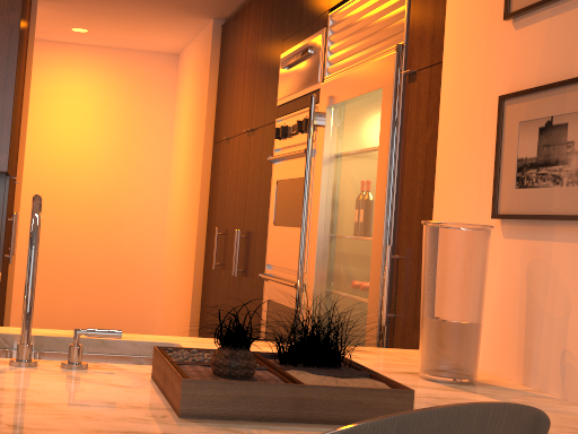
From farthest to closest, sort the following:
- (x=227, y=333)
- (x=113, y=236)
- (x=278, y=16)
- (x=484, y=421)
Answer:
(x=113, y=236), (x=278, y=16), (x=227, y=333), (x=484, y=421)

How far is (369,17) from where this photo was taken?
3665 mm

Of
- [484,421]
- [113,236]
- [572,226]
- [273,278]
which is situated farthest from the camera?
[113,236]

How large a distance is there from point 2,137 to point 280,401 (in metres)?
2.91

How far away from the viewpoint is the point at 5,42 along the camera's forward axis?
4186 mm

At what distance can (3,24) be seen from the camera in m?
4.19

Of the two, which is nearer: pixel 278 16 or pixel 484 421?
pixel 484 421

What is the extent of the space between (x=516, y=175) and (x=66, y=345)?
45.7 inches

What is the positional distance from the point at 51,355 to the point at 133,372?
1.76ft

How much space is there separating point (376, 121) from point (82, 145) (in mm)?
4944

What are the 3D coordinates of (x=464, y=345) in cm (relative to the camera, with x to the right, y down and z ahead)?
(38, 28, 222)

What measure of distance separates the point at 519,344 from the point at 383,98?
1.27 metres

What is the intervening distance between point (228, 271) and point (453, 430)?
473 centimetres

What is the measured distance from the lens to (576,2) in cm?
219

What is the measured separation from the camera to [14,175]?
5.56 metres

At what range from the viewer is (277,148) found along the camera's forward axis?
191 inches

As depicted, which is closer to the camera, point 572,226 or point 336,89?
point 572,226

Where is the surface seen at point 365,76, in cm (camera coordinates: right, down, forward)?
(27, -50, 358)

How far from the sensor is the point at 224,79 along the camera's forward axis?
6441 millimetres

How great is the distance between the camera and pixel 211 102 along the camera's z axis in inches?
263

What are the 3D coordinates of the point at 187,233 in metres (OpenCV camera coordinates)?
(-0.71, 0.11, 7.03)

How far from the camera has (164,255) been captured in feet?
26.7
